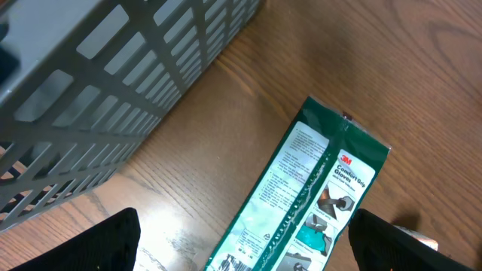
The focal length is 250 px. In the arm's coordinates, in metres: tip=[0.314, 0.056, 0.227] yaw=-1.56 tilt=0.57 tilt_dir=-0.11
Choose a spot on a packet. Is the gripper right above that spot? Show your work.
Packet: pixel (327, 160)
Spot straight below the gripper: (227, 180)
Error right in the image ≈ 0.133 m
Error up in the image ≈ 0.028 m
Image right, in the arm's axes = (cos(yaw), sin(yaw)) = (cos(-1.56), sin(-1.56)) = (0.011, -1.000)
Image up, in the arm's axes = (-sin(yaw), cos(yaw)) = (1.000, 0.011)
Move = error right × image right + error up × image up = 0.133 × (0.011, -1.000) + 0.028 × (1.000, 0.011) = (0.029, -0.133) m
Target = tip + move = (0.314, 0.056) + (0.029, -0.133) = (0.343, -0.077) m
Length of the move = √(0.029² + (-0.133)²) = 0.136 m
Lined up (within 0.02 m)? 0.136 ≥ 0.02, so no
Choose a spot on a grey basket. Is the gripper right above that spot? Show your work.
Grey basket: pixel (86, 104)
Spot straight below the gripper: (227, 180)
Error right in the image ≈ -0.080 m
Error up in the image ≈ 0.052 m
Image right, in the arm's axes = (cos(yaw), sin(yaw)) = (cos(-1.56), sin(-1.56)) = (0.011, -1.000)
Image up, in the arm's axes = (-sin(yaw), cos(yaw)) = (1.000, 0.011)
Move = error right × image right + error up × image up = -0.080 × (0.011, -1.000) + 0.052 × (1.000, 0.011) = (0.051, 0.081) m
Target = tip + move = (0.314, 0.056) + (0.051, 0.081) = (0.365, 0.137) m
Length of the move = √(0.051² + 0.081²) = 0.096 m
Lined up (within 0.02 m)? 0.096 ≥ 0.02, so no
